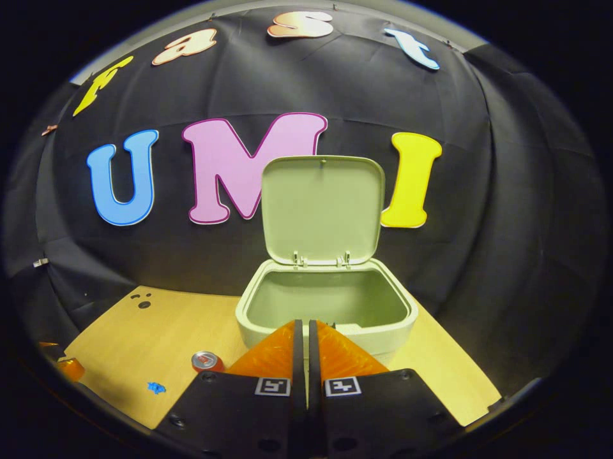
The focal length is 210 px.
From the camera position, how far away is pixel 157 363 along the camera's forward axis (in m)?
0.294

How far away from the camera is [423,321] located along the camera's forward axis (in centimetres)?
46.7

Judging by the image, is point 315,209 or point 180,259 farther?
point 180,259

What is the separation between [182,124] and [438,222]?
30.30 inches

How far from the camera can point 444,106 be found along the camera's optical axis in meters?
0.386

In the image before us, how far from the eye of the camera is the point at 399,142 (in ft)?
1.417

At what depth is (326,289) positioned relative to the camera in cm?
34.9

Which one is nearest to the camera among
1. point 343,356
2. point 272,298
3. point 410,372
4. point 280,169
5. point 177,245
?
point 410,372

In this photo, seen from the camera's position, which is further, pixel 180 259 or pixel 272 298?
pixel 180 259

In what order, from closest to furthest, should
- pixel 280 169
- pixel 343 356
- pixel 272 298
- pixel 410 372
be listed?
pixel 410 372
pixel 343 356
pixel 280 169
pixel 272 298

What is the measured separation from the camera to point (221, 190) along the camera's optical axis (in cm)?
46.1

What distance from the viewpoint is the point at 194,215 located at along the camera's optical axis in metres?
0.480

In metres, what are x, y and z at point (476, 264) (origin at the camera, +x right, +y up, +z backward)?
(0.608, -0.133, -0.536)

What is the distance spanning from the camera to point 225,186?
45.6cm

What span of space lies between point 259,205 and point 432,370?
0.608 m

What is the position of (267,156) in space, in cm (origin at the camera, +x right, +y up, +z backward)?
(-8.8, 18.9, -43.6)

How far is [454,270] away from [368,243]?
0.523 metres

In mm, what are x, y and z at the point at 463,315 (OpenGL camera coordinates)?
(600, -361, -541)

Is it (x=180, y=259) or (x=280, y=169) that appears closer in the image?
(x=280, y=169)

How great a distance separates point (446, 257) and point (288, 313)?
565 mm

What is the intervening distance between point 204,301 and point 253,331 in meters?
0.578

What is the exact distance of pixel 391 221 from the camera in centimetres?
52.1

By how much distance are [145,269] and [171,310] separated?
19.5cm
